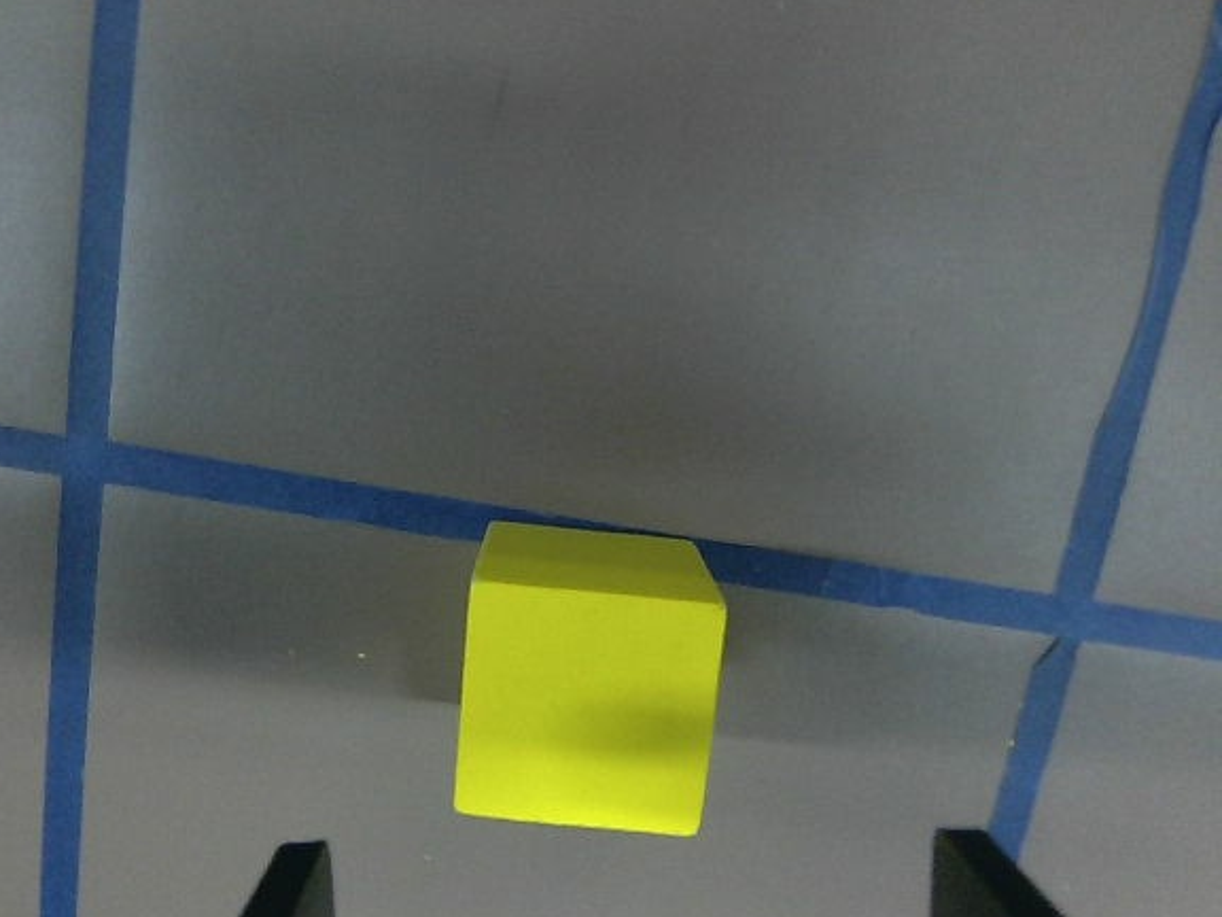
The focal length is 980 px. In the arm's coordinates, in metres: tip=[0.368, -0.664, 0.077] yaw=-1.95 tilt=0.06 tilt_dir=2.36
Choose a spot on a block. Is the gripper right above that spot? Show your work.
Block: pixel (590, 680)
Going straight down, the gripper lands at: (619, 787)
Offset right in the image ≈ -0.005 m
Offset up in the image ≈ 0.021 m
Image right, in the arm's axes = (cos(yaw), sin(yaw)) = (cos(-1.95), sin(-1.95)) = (-0.370, -0.929)
Image up, in the arm's axes = (-sin(yaw), cos(yaw)) = (0.929, -0.370)
Move = offset right * image right + offset up * image up = -0.005 * (-0.370, -0.929) + 0.021 * (0.929, -0.370) = (0.021, -0.003) m
New position = tip + move = (0.368, -0.664) + (0.021, -0.003) = (0.389, -0.667) m
Length of the move = sqrt(0.021^2 + (-0.003)^2) = 0.021 m
Lined up (within 0.02 m)? 0.021 >= 0.02, so no
